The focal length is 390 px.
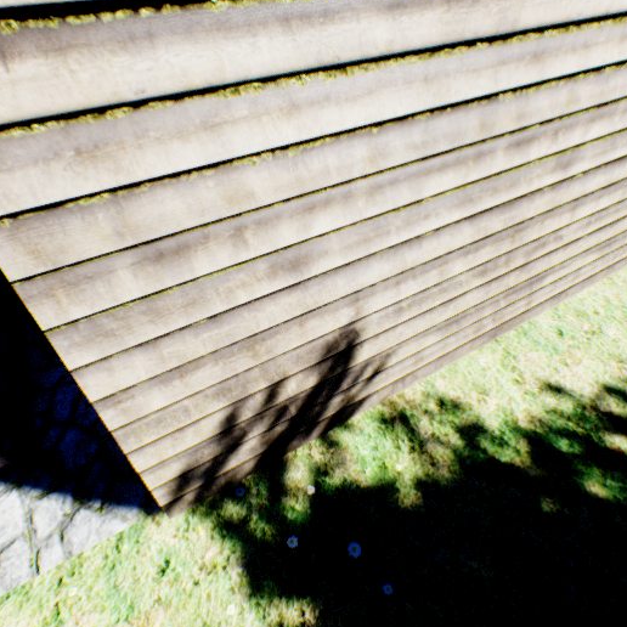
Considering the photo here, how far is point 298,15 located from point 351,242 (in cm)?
100

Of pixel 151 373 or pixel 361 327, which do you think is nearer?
pixel 151 373

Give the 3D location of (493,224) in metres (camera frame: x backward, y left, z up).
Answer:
(-2.66, -1.19, 0.59)

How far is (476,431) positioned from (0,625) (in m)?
3.45

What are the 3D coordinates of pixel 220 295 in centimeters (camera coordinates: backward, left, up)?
(-175, 43, 8)

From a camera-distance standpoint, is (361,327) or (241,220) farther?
(361,327)

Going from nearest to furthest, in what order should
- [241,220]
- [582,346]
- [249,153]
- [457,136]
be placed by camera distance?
[249,153] < [241,220] < [457,136] < [582,346]

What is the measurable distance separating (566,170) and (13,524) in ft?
15.0

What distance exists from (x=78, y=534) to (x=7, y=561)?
44cm

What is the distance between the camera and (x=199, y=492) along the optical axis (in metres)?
2.67

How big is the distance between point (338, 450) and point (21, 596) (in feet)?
7.43

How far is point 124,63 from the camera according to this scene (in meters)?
1.07

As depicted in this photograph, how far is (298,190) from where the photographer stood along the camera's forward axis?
5.42ft

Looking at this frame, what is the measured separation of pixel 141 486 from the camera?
2829 mm

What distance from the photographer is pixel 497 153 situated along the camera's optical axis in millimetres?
2244

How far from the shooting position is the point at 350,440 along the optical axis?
3.13 m

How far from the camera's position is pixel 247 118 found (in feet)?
4.45

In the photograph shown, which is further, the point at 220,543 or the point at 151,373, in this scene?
the point at 220,543

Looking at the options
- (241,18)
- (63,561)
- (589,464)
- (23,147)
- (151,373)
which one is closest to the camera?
(23,147)

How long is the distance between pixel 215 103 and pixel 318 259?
2.90 ft

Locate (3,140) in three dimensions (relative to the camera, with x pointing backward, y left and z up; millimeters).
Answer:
(-1019, 858, 478)

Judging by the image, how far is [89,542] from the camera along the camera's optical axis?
100 inches

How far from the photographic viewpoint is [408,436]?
10.4 feet
